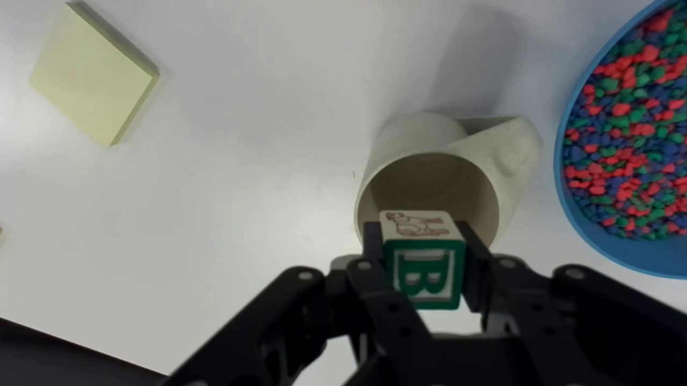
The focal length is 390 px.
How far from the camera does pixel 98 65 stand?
29.4 centimetres

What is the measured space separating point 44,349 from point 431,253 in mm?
566

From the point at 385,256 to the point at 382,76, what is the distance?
172 mm

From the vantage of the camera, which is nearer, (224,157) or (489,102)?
(489,102)

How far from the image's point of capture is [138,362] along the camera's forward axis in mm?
440

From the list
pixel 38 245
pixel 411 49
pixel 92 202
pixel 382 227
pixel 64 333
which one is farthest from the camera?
pixel 64 333

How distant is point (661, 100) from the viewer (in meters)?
0.225

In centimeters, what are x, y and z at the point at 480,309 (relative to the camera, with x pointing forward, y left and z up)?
(13.6, -4.6, -3.9)

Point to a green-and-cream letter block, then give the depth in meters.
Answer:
[425,273], 0.149 meters

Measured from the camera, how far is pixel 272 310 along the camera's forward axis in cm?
10.4

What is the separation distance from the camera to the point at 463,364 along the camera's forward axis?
0.087m

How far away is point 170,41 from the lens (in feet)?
0.959

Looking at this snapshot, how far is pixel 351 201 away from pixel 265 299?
21.6 cm

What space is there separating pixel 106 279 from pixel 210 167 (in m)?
0.180

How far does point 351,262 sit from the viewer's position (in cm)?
13.0

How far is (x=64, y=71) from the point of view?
0.299m

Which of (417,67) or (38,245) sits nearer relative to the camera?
(417,67)

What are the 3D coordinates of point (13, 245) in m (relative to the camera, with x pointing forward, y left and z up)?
(0.395, 0.334, -0.050)
